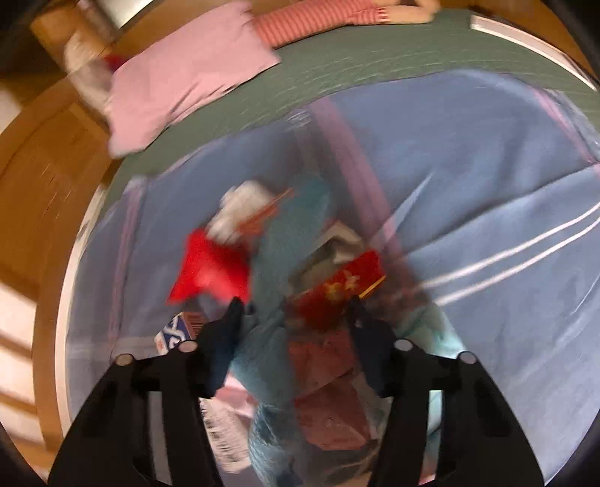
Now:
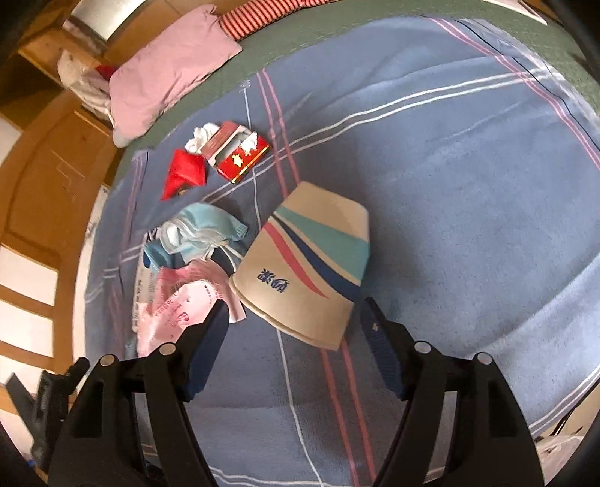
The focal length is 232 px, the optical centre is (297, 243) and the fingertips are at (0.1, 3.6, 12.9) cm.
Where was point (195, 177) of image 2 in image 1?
[230, 289]
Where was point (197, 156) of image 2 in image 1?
[231, 248]
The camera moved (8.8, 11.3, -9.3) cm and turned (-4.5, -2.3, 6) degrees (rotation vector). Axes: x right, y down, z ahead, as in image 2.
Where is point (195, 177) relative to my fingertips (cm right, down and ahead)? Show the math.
In image 1: (230, 289)
Lens distortion: too large to triangulate
Depth by eye: about 26.3 cm
Right of the camera: about -12.8 cm
Down from the camera: about -8.4 cm
From the fingertips = (right, down, depth) - fingertips = (-12.8, -8.4, 26.3) - (0.1, 3.6, 12.9) = (-12.9, -12.0, 13.4) cm
Between the fingers? no
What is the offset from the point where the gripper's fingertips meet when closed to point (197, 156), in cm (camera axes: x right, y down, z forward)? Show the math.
In image 1: (231, 248)
Lens distortion: too large to triangulate
Depth by eye: about 26.7 cm
Right of the camera: about -13.0 cm
Down from the camera: about -11.4 cm
From the fingertips = (right, down, depth) - fingertips = (-13.0, -11.4, 26.7) - (0.1, 3.6, 12.9) = (-13.1, -15.0, 13.8) cm
Between the fingers? no
